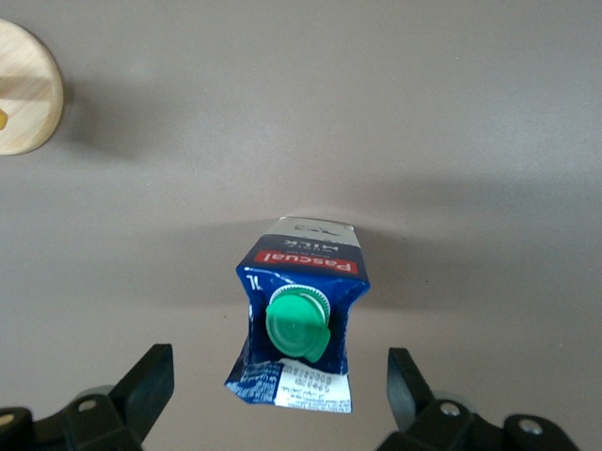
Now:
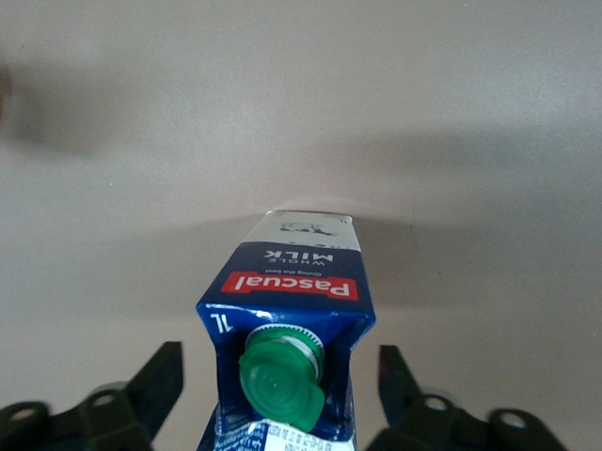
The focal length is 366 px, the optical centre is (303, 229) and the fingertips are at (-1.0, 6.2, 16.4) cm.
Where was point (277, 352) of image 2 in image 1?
[295, 302]
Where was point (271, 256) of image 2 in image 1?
[289, 244]
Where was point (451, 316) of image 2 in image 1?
[436, 320]
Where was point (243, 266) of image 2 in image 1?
[268, 247]
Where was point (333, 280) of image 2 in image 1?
[339, 261]
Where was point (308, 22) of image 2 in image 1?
[327, 61]
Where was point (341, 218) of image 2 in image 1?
[345, 226]
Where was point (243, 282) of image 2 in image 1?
[269, 256]
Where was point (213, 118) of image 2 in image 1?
[241, 135]
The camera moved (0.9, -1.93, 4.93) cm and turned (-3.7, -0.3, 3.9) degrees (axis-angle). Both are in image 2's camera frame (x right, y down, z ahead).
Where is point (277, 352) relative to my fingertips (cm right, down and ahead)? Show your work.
In image 1: (295, 302)
Lens distortion: small
Corrected for the turn = (295, 302) rotated by (3.7, 0.3, -3.9) degrees = (301, 278)
Parallax in y = 278 - 352 = -74 px
Pixels from centre = 278 - 229 = 49 px
Depth = (focal length × move down - pixels from centre × move ahead) / parallax = (366 × (-1.93) - 49 × 4.93) / (-74) = (-706.38 - 241.57) / (-74) = -947.95 / (-74) = 12.8 cm
Right of the camera = (x - centre x) × depth / focal length = (277 - 303) × 12.8 / 366 = -0.9 cm
Down from the camera = (y - centre y) × depth / focal length = (352 - 229) × 12.8 / 366 = 4.3 cm
Offset = (right, down, depth) - fingertips = (-0.9, 4.3, 12.8) - (-1.0, 6.2, 16.4) = (0.1, -1.9, -3.6) cm
Would the fingertips close on that exact spot? no
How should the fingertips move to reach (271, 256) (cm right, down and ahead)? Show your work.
In image 1: (289, 244)
Lens distortion: small
Corrected for the turn = (289, 244) rotated by (3.7, 0.3, -3.9) degrees = (291, 221)
Parallax in y = 221 - 256 = -35 px
Pixels from centre = 221 - 229 = -8 px
Depth = (focal length × move down - pixels from centre × move ahead) / parallax = (366 × (-1.93) - (-8) × 4.93) / (-35) = (-706.38 - (-39.44)) / (-35) = -666.94 / (-35) = 19.1 cm
Right of the camera = (x - centre x) × depth / focal length = (271 - 303) × 19.1 / 366 = -1.7 cm
Down from the camera = (y - centre y) × depth / focal length = (256 - 229) × 19.1 / 366 = 1.4 cm
Offset = (right, down, depth) - fingertips = (-1.7, 1.4, 19.1) - (-1.0, 6.2, 16.4) = (-0.7, -4.8, 2.7) cm
Would the fingertips close on that exact spot? no
